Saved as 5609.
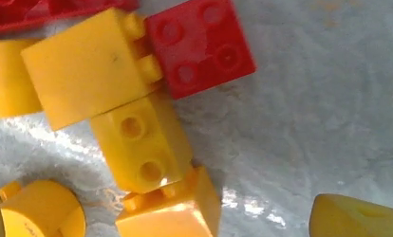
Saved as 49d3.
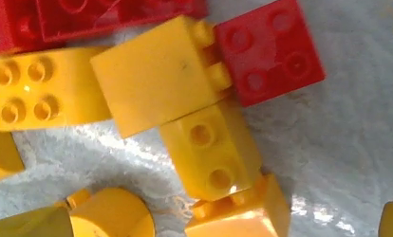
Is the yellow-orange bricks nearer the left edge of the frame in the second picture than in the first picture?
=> no
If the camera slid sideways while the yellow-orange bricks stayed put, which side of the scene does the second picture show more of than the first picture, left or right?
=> left
